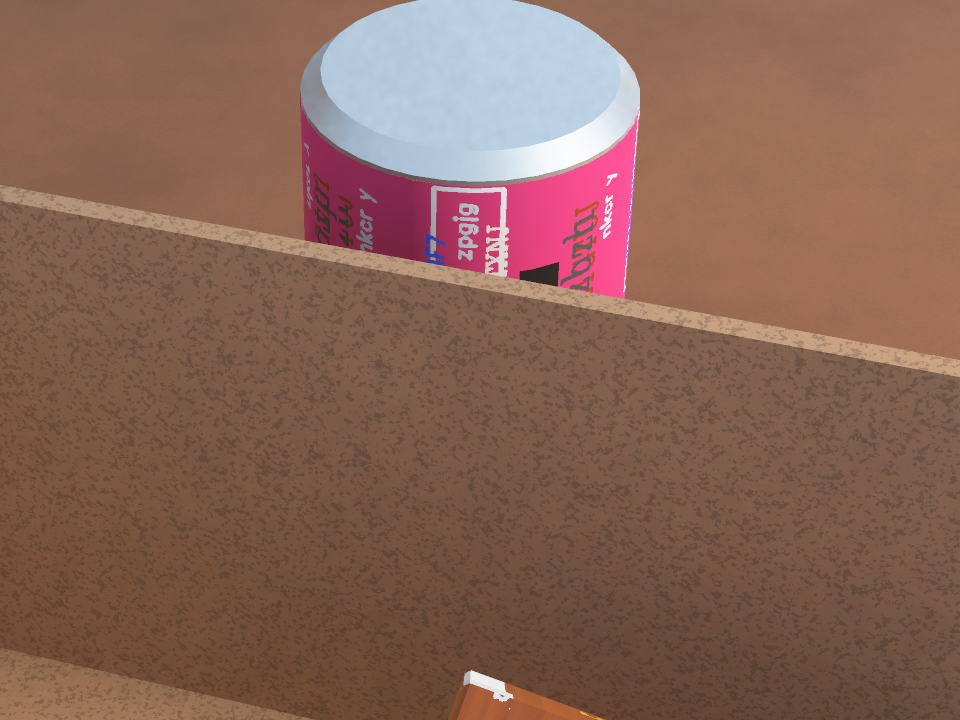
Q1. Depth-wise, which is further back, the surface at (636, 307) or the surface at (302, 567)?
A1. the surface at (302, 567)

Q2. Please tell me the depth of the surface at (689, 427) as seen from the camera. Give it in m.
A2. approx. 0.366 m

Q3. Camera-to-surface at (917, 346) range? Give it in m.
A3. approx. 0.548 m

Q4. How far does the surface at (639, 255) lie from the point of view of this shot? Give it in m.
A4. approx. 0.576 m

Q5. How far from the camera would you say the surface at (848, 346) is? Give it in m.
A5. approx. 0.351 m

